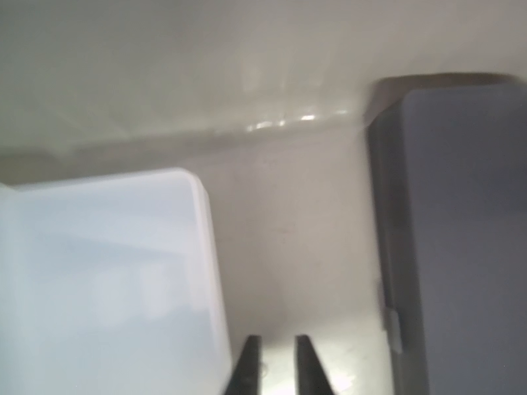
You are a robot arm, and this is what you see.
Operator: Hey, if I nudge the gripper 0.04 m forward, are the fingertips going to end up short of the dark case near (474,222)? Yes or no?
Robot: No.
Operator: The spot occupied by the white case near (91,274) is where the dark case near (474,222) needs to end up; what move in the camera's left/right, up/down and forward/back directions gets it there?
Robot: 0.165 m left, 0.018 m down, 0.016 m back.
